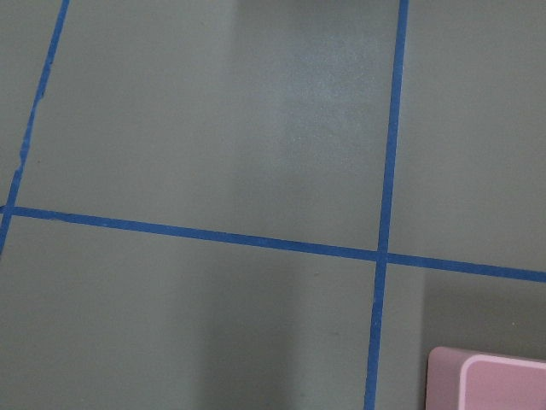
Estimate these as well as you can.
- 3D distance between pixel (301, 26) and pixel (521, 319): 38 cm.
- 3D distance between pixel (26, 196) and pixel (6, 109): 11 cm.
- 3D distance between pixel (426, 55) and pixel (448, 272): 24 cm.
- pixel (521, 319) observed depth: 37 cm.
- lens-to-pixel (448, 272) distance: 39 cm.
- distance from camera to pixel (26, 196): 43 cm.
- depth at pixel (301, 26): 45 cm.
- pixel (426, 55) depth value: 43 cm.
